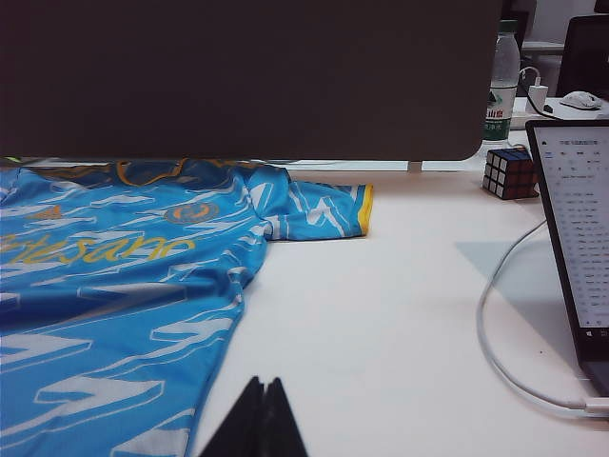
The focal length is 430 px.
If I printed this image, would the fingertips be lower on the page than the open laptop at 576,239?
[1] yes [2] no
[1] yes
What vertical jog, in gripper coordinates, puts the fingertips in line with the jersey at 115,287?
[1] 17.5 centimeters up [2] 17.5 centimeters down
[2] 17.5 centimeters down
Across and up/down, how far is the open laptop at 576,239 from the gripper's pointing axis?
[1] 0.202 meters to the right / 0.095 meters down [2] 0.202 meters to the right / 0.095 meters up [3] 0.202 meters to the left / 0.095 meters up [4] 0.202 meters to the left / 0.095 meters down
[1] 0.202 meters to the right / 0.095 meters down
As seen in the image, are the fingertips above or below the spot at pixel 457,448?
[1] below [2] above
[2] above
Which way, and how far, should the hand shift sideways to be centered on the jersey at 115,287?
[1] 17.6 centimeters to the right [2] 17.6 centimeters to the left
[2] 17.6 centimeters to the left
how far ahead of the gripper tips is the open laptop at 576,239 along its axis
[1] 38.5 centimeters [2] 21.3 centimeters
[2] 21.3 centimeters
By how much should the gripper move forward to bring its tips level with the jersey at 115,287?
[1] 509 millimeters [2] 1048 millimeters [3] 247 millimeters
[3] 247 millimeters
